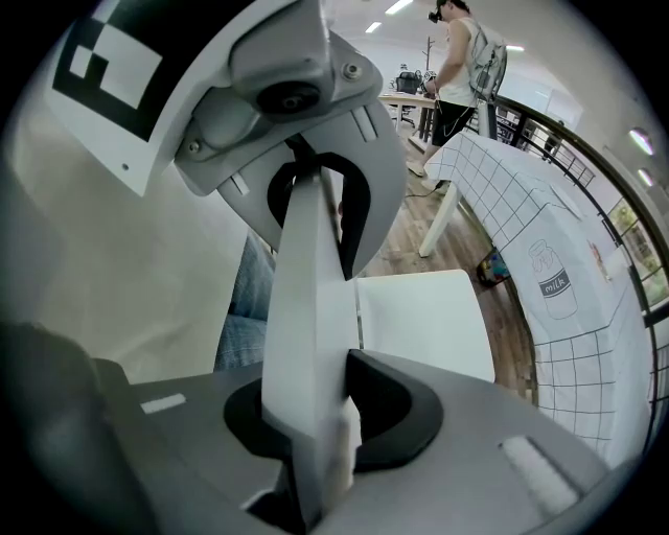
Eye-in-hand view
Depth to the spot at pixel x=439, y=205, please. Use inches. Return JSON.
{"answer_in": 47.2}
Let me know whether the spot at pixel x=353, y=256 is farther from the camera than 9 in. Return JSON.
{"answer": false}
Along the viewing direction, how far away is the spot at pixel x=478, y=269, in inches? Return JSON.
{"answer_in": 34.1}
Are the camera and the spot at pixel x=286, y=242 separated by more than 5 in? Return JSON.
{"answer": false}
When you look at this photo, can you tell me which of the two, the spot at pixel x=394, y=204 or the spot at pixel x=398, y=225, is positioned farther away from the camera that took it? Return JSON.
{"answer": "spot at pixel x=398, y=225"}
